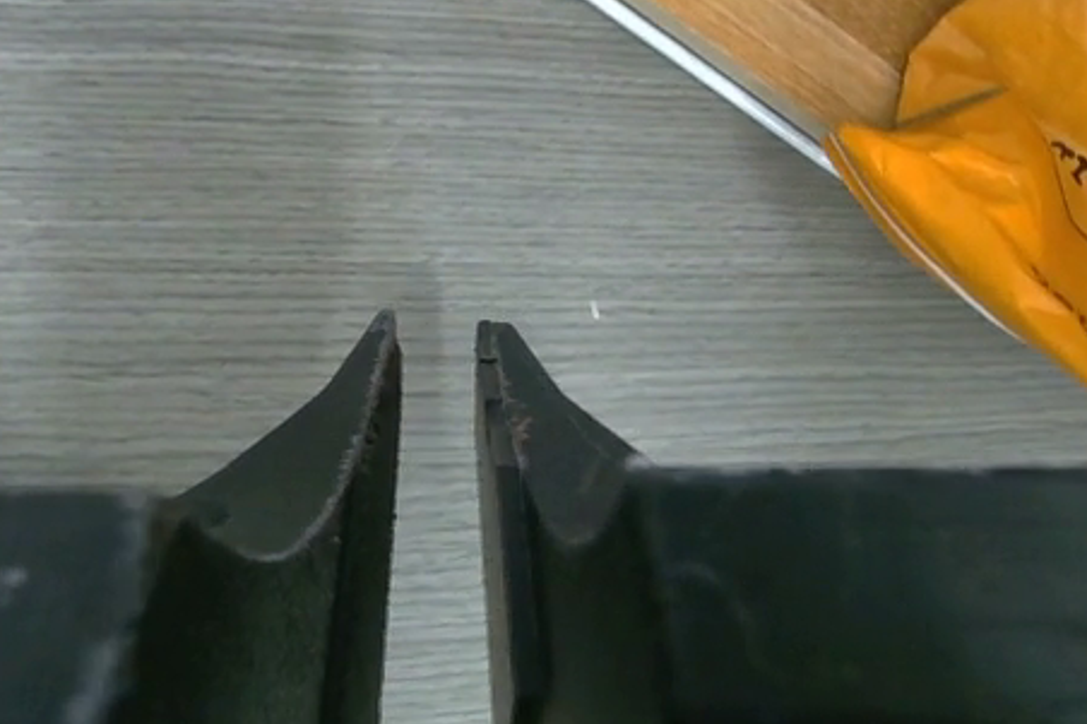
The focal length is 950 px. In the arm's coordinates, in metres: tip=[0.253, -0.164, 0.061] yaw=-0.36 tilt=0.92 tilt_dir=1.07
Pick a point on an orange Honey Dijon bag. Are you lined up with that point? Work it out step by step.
Orange Honey Dijon bag: at (1054, 164)
Where the gripper would land if lowered vertically: (403, 317)
Offset right in the image ≈ 0.117 m
Offset up in the image ≈ 0.031 m
Image right, in the arm's axes = (cos(yaw), sin(yaw)) = (cos(-0.36), sin(-0.36)) = (0.936, -0.352)
Image up, in the arm's axes = (-sin(yaw), cos(yaw)) = (0.352, 0.936)
Move = offset right × image right + offset up × image up = 0.117 × (0.936, -0.352) + 0.031 × (0.352, 0.936) = (0.120, -0.012) m
New position = tip + move = (0.253, -0.164) + (0.120, -0.012) = (0.373, -0.176) m
Length of the move = √(0.120² + (-0.012)²) = 0.121 m
Lined up (within 0.02 m)? 0.121 ≥ 0.02, so no
